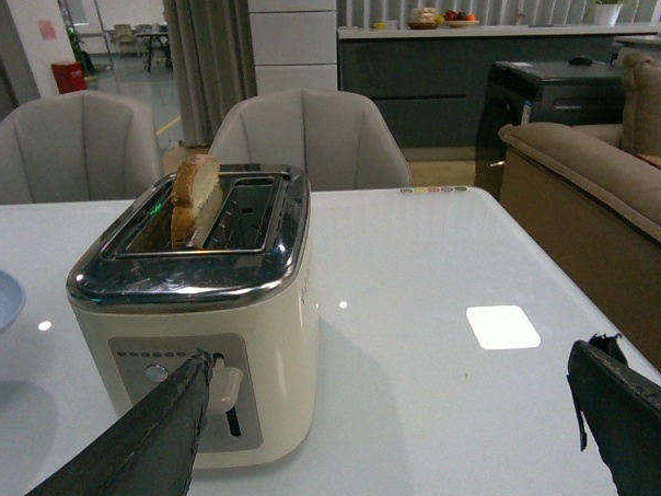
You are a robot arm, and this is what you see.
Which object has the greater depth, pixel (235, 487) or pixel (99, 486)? That would be pixel (235, 487).
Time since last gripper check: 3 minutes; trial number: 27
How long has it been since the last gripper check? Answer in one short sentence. It has been 3 minutes since the last gripper check.
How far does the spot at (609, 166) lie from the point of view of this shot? Somewhere near 122.6 centimeters.
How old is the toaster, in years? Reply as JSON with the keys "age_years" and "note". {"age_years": null, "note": "The toaster's age can't be told from the photo."}
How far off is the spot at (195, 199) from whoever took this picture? I'd say 34.1 centimeters.
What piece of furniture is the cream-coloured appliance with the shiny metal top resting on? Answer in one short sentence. It is resting on a white table.
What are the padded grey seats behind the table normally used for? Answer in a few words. Sitting on
